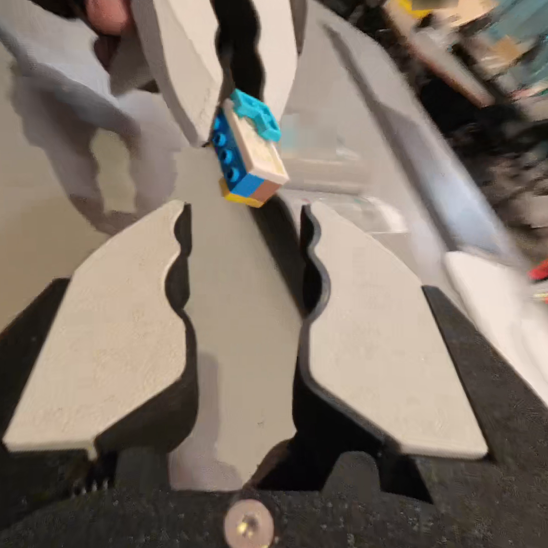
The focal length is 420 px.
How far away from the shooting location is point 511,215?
4.04m

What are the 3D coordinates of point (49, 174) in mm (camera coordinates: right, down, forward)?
(-109, -49, 194)

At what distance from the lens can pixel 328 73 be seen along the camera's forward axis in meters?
0.54

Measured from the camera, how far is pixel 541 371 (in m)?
0.39

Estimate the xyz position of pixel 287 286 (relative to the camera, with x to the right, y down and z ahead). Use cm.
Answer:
(0.7, 0.5, 25.9)

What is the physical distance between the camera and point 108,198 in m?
0.21

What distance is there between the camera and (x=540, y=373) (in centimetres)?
39.0

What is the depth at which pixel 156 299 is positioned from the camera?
0.289 feet

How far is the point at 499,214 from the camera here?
3.86 m

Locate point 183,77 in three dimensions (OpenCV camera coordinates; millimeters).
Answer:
(-30, -66, 131)

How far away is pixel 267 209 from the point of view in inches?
11.30

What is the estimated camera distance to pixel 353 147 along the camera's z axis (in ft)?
1.45
